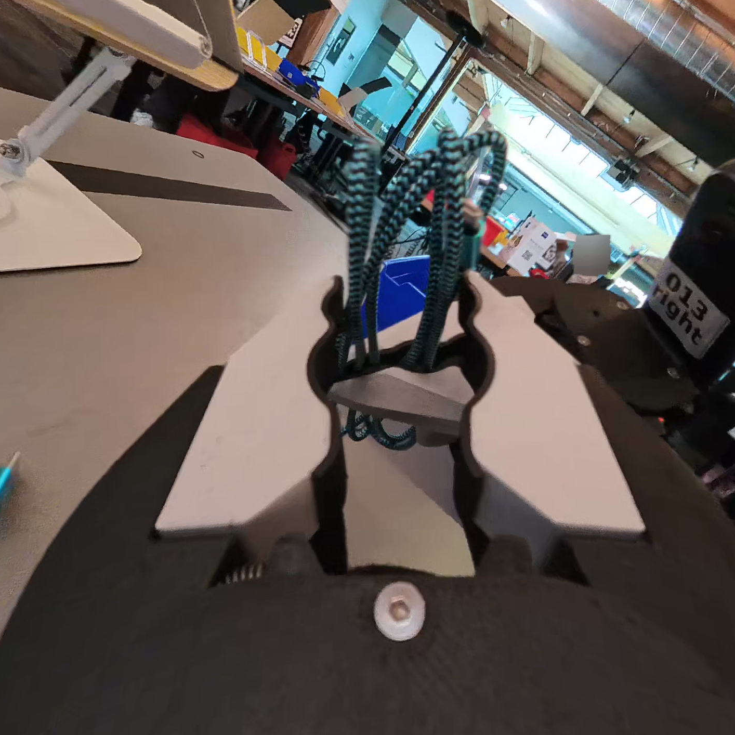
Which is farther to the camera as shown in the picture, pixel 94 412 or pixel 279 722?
pixel 94 412

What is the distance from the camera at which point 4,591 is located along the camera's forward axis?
0.589 feet

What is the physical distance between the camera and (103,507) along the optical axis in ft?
0.234

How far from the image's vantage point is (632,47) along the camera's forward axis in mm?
3146

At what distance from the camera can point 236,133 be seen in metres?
2.738

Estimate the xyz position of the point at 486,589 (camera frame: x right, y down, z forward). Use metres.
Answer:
(0.015, 0.026, 0.054)

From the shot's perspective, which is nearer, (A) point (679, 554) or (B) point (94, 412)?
(A) point (679, 554)

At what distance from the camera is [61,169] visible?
1.321 ft

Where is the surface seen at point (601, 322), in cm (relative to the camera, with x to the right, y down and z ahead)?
(11.0, -2.3, 18.6)

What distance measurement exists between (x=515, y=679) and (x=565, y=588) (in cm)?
1.2

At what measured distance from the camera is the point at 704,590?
5.5 centimetres

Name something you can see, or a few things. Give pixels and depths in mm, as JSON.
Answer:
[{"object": "grey counter", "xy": [65, 361], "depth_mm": 262}]

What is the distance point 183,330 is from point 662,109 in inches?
182.96

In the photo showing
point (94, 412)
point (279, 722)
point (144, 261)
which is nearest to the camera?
point (279, 722)

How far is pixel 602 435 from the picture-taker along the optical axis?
75mm

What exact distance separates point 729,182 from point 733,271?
0.032 m

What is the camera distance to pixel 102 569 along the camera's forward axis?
6.4 cm

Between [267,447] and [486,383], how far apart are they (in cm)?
4.5
